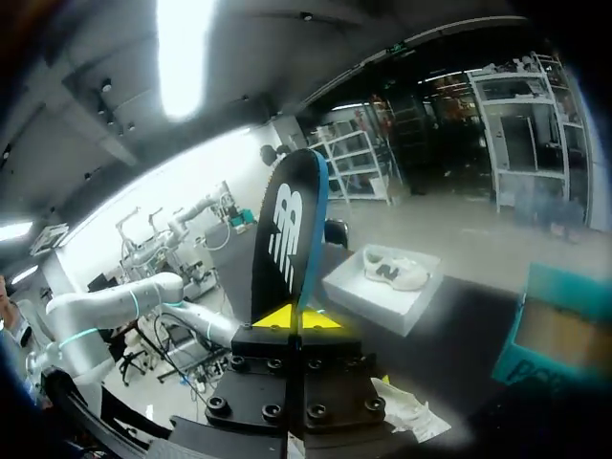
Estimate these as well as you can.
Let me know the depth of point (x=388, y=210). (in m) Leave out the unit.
3.26
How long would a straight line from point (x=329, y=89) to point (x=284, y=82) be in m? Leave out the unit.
0.97
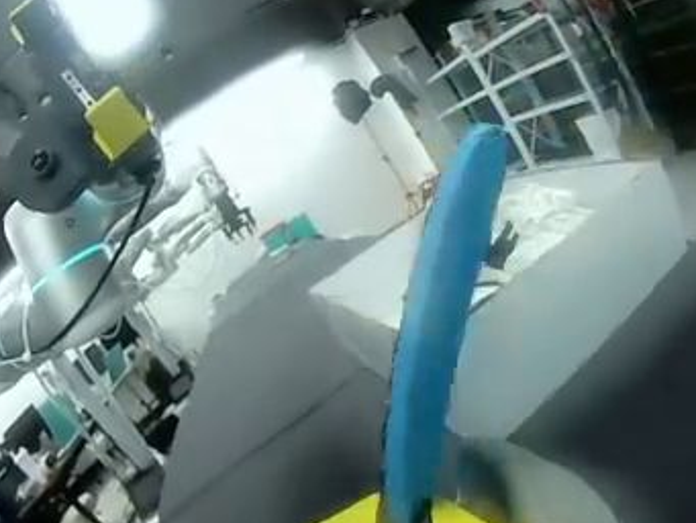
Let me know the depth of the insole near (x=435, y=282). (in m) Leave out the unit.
0.09
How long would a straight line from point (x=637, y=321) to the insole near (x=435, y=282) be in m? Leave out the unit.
0.29
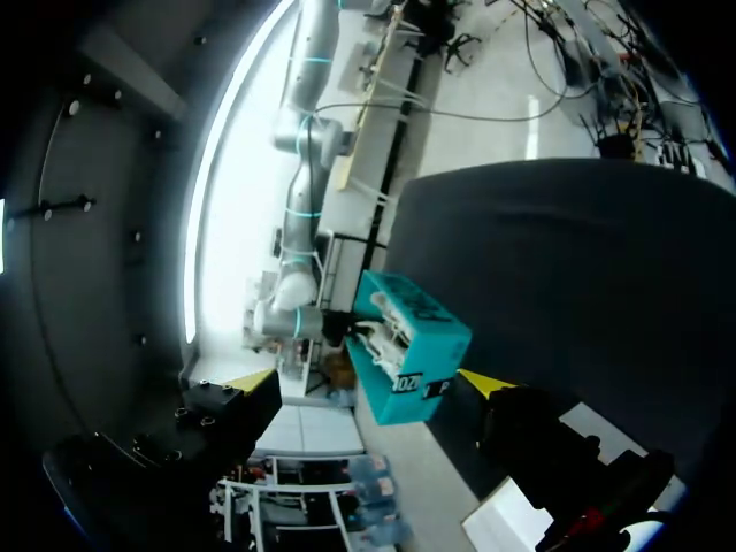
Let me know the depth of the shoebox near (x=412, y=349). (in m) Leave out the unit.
0.46
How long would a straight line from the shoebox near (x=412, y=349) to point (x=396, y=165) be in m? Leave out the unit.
3.26
